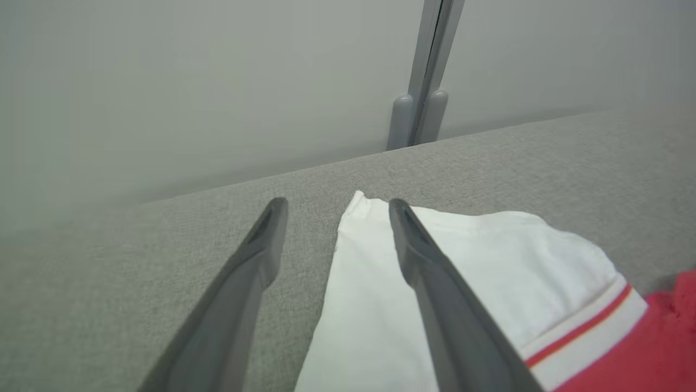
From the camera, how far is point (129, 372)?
12.1cm

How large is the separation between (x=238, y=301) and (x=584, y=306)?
0.159m

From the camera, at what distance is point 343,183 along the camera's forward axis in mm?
198

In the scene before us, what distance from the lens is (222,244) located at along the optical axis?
16.7 cm

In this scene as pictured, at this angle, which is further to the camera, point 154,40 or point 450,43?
point 450,43

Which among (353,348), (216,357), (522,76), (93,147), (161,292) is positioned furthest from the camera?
(522,76)

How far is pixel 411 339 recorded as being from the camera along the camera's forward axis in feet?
0.403

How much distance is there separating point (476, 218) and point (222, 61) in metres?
0.381

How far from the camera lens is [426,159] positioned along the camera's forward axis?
211 mm

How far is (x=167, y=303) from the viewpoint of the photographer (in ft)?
0.469

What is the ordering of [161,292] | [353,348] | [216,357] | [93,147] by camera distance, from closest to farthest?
[216,357] → [353,348] → [161,292] → [93,147]

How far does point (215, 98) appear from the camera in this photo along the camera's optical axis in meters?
0.408

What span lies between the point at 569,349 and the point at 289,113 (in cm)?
44.5

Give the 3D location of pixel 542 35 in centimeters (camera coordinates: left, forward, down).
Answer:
(-34.0, 44.4, -26.7)

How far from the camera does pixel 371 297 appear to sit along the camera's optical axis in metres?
0.136

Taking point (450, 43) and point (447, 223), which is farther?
point (450, 43)

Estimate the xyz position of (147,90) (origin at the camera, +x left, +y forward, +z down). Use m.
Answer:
(0.286, 0.374, -0.142)

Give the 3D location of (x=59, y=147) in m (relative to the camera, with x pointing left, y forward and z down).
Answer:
(0.463, 0.408, -0.068)

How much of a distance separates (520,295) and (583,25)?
566 millimetres

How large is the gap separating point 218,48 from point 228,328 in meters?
0.395

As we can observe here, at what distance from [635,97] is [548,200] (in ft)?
2.420

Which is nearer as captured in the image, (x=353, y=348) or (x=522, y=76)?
(x=353, y=348)

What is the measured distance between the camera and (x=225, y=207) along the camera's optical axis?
190 mm
